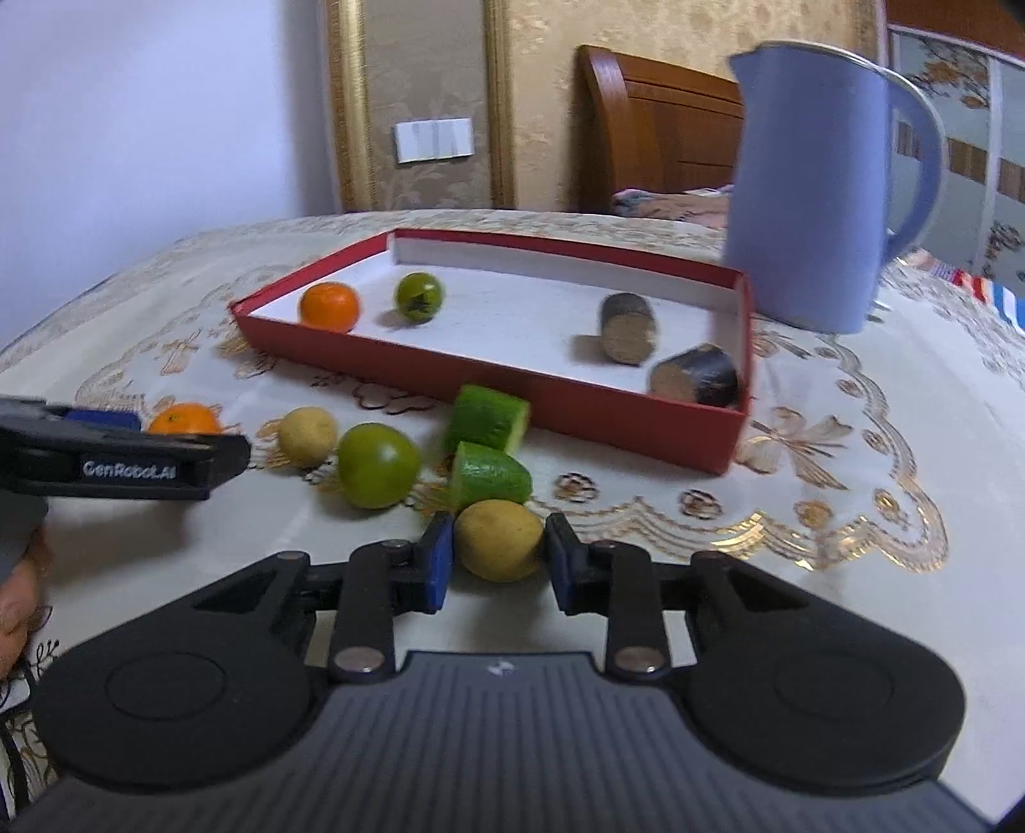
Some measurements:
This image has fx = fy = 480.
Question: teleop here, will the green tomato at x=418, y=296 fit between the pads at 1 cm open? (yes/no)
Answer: No.

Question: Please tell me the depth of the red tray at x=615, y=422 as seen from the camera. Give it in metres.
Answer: Roughly 0.20 m.

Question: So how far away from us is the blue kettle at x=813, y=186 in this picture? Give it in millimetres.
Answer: Maybe 273 mm.

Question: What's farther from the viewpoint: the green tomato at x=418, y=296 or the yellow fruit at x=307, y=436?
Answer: My answer is the green tomato.

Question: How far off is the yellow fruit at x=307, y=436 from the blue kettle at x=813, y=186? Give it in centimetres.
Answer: roughly 38 cm

